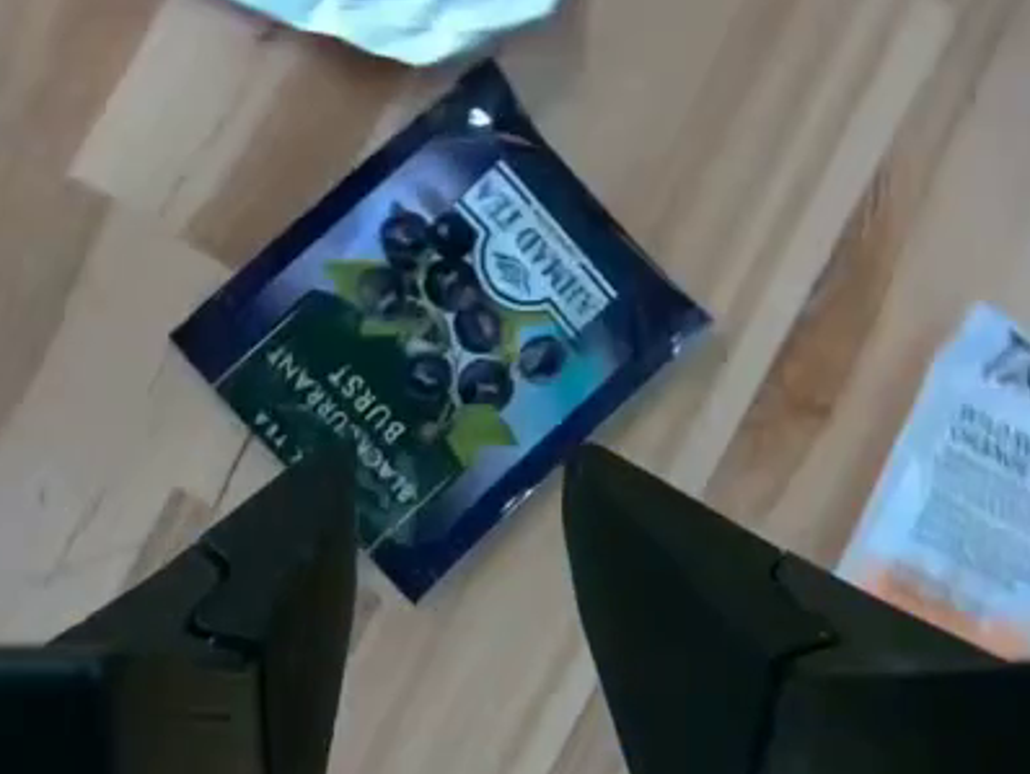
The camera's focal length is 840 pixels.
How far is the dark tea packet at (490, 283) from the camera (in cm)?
15.2
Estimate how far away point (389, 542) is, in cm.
15.1
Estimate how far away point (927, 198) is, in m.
0.160
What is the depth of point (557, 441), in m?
0.153
